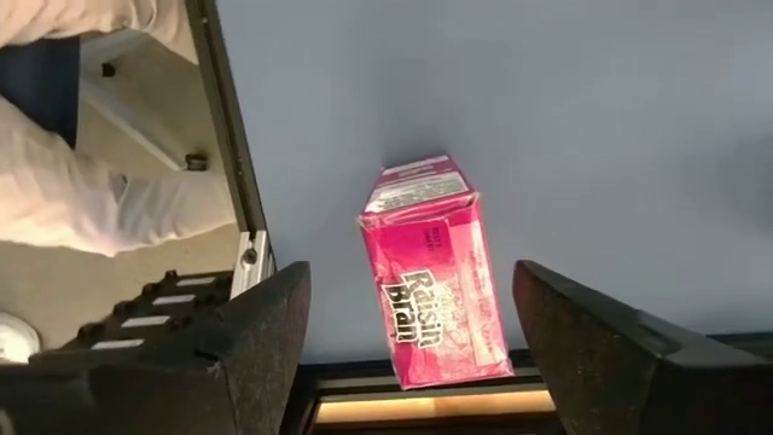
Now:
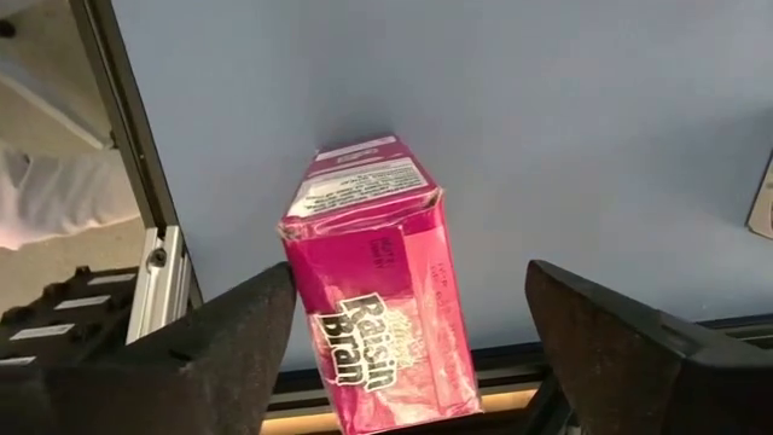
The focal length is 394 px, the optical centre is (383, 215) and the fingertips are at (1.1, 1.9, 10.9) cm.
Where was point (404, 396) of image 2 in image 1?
[448, 354]
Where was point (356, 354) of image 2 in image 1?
[412, 317]
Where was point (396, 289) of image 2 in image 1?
[442, 267]
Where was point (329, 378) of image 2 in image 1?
[391, 336]
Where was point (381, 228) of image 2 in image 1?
[432, 221]
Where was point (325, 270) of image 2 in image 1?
[391, 250]
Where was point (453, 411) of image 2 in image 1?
[487, 370]
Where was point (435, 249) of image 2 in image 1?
[472, 238]
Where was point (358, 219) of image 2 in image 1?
[416, 214]
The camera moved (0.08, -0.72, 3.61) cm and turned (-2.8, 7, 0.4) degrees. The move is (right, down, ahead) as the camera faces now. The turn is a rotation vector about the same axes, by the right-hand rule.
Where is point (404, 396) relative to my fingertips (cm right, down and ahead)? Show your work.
Same point in image 1: (448, 354)
Lens distortion: small
Corrected for the turn = (448, 354) rotated by (2.8, -7, -0.4) degrees = (400, 331)
Disparity in y = 331 − 396 = -65 px
Pixels from centre = 331 − 215 = 116 px
Depth = (focal length × move down − pixels from centre × move ahead) / disparity = (394 × (-0.72) − 116 × 3.61) / (-65) = (-283.68 − 418.76) / (-65) = -702.44 / (-65) = 10.8 cm
Right of the camera = (x − centre x) × depth / focal length = (404 − 383) × 10.8 / 394 = 0.6 cm
Down from the camera = (y − centre y) × depth / focal length = (396 − 215) × 10.8 / 394 = 5.0 cm
Offset = (right, down, depth) − fingertips = (0.6, 5.0, 10.8) − (1.1, 1.9, 10.9) = (-0.5, 3.1, -0.1) cm
Would the fingertips close on that exact spot? no
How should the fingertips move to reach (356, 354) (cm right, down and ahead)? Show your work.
Same point in image 1: (412, 317)
Lens distortion: small
Corrected for the turn = (412, 317) rotated by (2.8, -7, -0.4) degrees = (364, 296)
Disparity in y = 296 − 354 = -58 px
Pixels from centre = 296 − 215 = 81 px
Depth = (focal length × move down − pixels from centre × move ahead) / disparity = (394 × (-0.72) − 81 × 3.61) / (-58) = (-283.68 − 292.41) / (-58) = -576.09 / (-58) = 9.9 cm
Right of the camera = (x − centre x) × depth / focal length = (356 − 383) × 9.9 / 394 = -0.7 cm
Down from the camera = (y − centre y) × depth / focal length = (354 − 215) × 9.9 / 394 = 3.5 cm
Offset = (right, down, depth) − fingertips = (-0.7, 3.5, 9.9) − (1.1, 1.9, 10.9) = (-1.8, 1.6, -1.0) cm
Would the fingertips close on that exact spot? maybe
